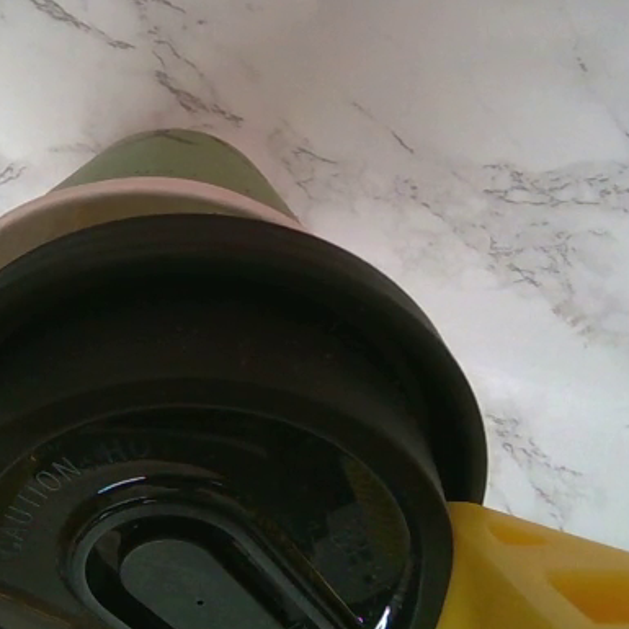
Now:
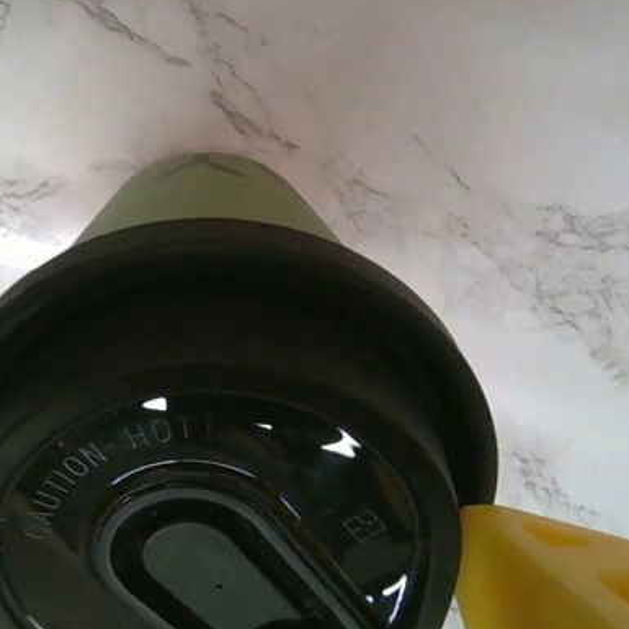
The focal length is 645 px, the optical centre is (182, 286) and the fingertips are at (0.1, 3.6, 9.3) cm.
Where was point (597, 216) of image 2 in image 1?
[544, 171]
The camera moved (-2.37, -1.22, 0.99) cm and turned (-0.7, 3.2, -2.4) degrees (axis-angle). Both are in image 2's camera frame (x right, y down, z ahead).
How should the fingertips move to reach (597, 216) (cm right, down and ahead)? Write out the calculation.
Match in image 1: (544, 171)
Lens distortion: small
With the camera's turn undone = (544, 171) rotated by (0.7, -3.2, 2.4) degrees = (503, 180)
Shift in x = 503 − 597 = -94 px
Pixels from centre = 503 − 182 = 321 px
Depth = (focal length × move right − pixels from centre × move ahead) ÷ shift = (645 × (-2.37) − 321 × 0.99) ÷ (-94) = (-1528.65 − 317.79) ÷ (-94) = -1846.44 ÷ (-94) = 19.6 cm
Right of the camera = (x − centre x) × depth ÷ focal length = (597 − 182) × 19.6 ÷ 645 = 12.6 cm
Down from the camera = (y − centre y) × depth ÷ focal length = (216 − 286) × 19.6 ÷ 645 = -2.1 cm
From the fingertips = (right, down, depth) − fingertips = (12.6, -2.1, 19.6) − (0.1, 3.6, 9.3) = (12.5, -5.7, 10.3) cm
Is that point where the fingertips would close? no
